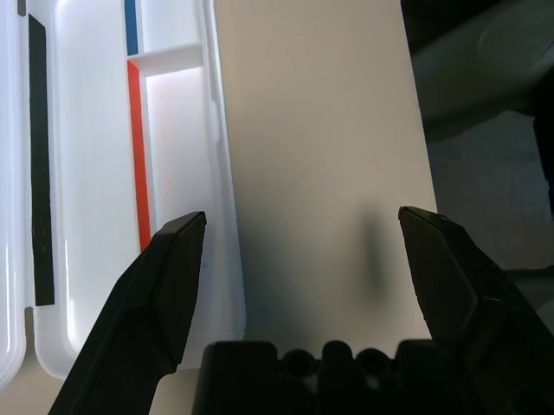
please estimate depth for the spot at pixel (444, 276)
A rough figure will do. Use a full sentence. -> The z-distance from the camera to the spot at pixel (444, 276) is 89 mm.
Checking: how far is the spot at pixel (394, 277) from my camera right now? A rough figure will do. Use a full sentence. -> The camera's distance to the spot at pixel (394, 277) comes out to 147 mm.
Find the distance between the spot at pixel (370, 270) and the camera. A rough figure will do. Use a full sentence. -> Measured from the camera, the spot at pixel (370, 270) is 148 mm away.
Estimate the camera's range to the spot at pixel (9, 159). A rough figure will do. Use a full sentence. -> Seen from the camera, the spot at pixel (9, 159) lies at a depth of 148 mm.
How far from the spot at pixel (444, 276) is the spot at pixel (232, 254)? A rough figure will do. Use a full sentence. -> The 3D distance between the spot at pixel (232, 254) and the spot at pixel (444, 276) comes to 88 mm.
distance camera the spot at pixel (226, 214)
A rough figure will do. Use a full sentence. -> From the look of it, the spot at pixel (226, 214) is 152 mm from the camera.
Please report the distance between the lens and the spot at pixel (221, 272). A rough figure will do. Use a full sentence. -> The picture puts the spot at pixel (221, 272) at a depth of 146 mm.
